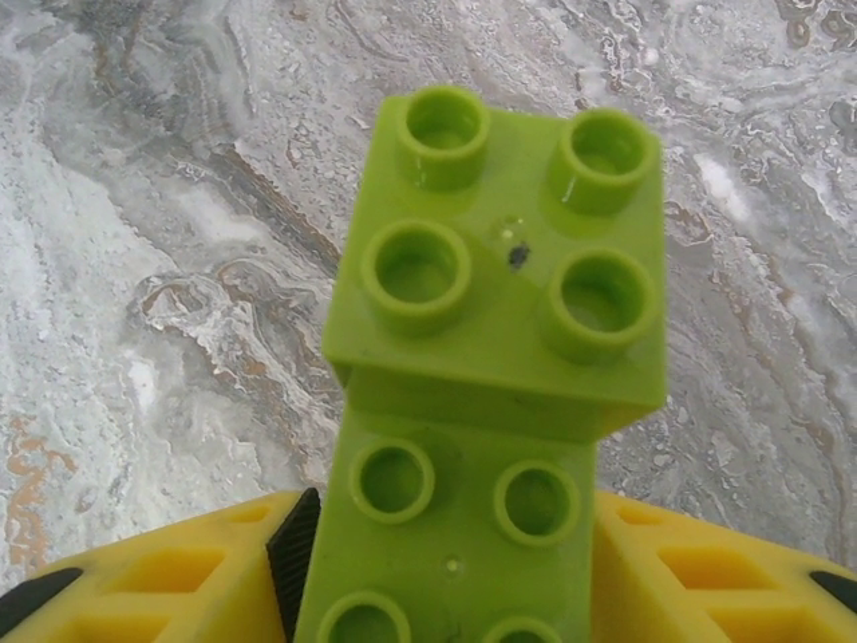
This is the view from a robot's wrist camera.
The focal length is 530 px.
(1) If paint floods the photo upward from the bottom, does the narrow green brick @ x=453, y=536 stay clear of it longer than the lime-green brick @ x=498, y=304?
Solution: No.
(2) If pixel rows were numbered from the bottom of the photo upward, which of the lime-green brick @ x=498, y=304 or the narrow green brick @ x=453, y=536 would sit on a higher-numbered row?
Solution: The lime-green brick.
